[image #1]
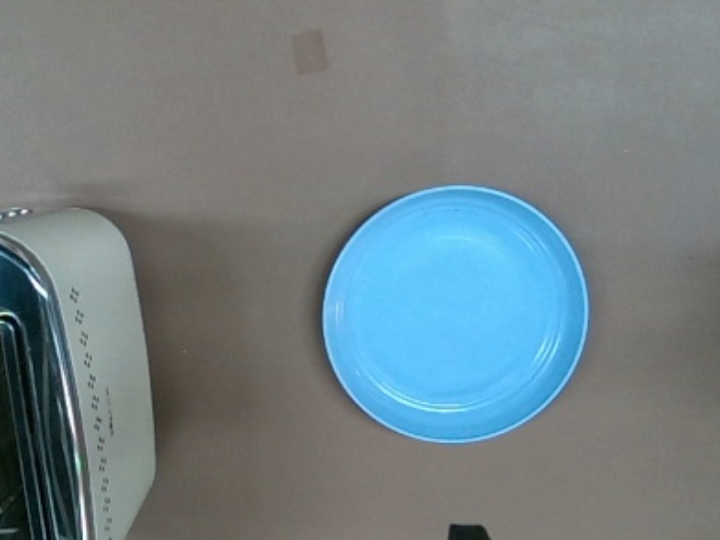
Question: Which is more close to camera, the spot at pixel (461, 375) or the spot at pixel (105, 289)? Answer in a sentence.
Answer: That would be the spot at pixel (105, 289).

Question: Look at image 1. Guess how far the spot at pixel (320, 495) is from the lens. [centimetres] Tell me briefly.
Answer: 58.5 centimeters or so.

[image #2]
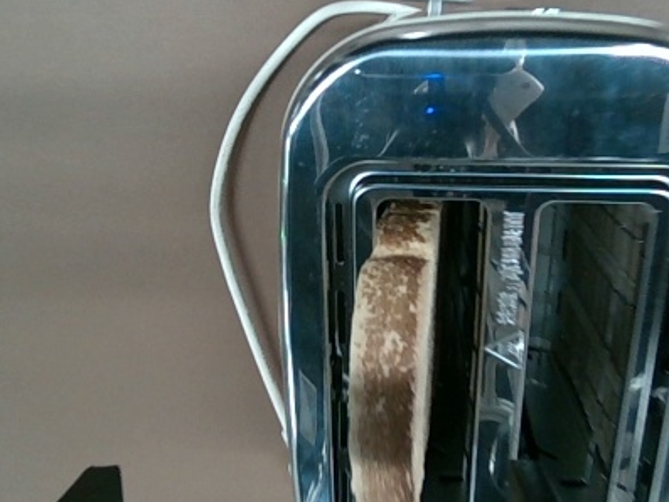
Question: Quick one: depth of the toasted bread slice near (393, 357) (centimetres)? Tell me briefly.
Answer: Around 18.2 centimeters.

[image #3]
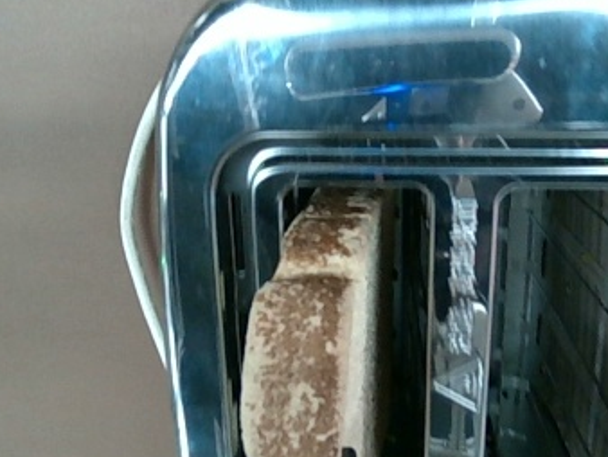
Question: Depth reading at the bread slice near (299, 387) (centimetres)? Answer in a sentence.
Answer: I'd say 13.3 centimeters.

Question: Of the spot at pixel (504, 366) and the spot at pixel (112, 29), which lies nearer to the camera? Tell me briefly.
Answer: Looks like the spot at pixel (504, 366).

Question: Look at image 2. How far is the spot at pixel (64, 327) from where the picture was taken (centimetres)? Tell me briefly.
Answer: Around 45.5 centimeters.

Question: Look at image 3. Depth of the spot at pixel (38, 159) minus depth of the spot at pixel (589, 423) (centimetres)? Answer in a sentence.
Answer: The spot at pixel (38, 159) is 17.1 centimeters farther back.

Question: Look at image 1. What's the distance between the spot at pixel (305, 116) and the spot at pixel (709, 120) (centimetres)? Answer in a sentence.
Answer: It comes to 30.2 centimeters.

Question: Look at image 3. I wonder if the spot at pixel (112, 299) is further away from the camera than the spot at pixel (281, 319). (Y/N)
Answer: Y

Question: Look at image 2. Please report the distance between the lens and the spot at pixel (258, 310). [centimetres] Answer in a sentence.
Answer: The depth is 43.4 centimeters.

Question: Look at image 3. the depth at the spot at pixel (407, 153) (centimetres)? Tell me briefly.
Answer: 15.8 centimeters from the camera.

